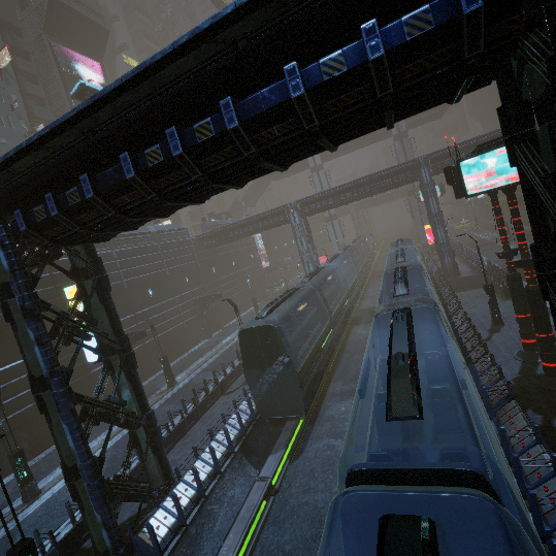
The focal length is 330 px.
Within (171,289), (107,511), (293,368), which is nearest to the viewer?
(107,511)

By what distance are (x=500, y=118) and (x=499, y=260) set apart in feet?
107

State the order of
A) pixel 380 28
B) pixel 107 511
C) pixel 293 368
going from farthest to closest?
pixel 293 368
pixel 107 511
pixel 380 28

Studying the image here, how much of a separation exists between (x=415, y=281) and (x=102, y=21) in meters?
57.6

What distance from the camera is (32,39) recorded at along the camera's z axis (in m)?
40.9

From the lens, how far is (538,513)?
7.73m

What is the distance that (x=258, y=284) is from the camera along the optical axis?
54181 mm

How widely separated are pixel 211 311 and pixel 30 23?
43402 millimetres

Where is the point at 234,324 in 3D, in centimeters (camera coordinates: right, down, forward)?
(-553, 585, 4178)

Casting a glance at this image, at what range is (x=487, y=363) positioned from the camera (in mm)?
14698

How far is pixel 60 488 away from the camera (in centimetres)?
1599

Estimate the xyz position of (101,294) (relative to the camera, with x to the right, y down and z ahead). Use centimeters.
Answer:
(-642, 59, 1183)

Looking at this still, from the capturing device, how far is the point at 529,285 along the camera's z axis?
12833 mm

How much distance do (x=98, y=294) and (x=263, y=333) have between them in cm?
728

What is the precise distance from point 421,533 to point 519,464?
738cm

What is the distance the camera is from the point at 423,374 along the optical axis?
10.5 meters

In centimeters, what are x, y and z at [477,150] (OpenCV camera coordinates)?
(750, -484, 1257)

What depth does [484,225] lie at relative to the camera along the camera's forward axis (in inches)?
2491

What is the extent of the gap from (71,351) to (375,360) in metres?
21.6

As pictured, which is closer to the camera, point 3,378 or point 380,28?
point 380,28

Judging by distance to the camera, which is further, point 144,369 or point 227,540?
point 144,369

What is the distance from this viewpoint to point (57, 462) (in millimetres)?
18741

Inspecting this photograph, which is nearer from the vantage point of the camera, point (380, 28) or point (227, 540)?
point (380, 28)
